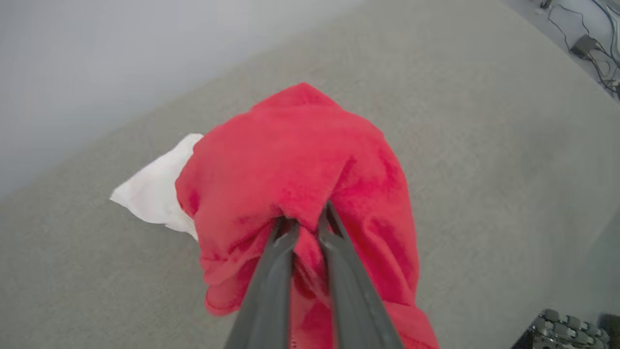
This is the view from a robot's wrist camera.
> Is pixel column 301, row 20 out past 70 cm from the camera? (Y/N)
N
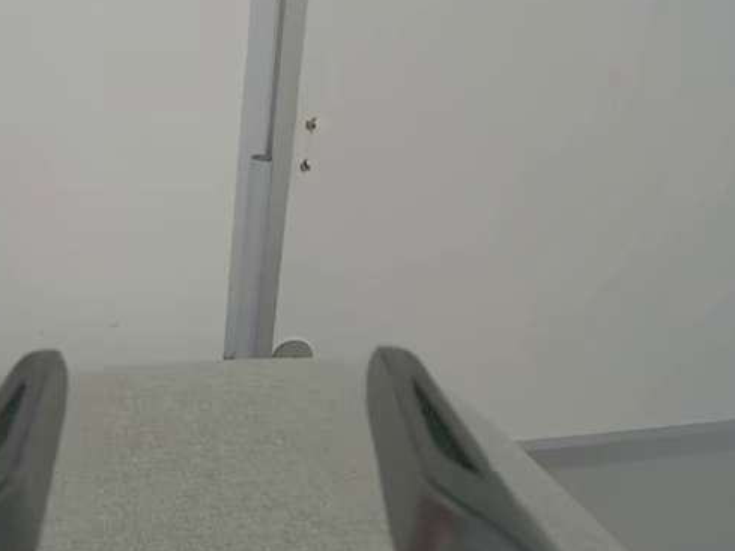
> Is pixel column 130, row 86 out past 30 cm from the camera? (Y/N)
Y
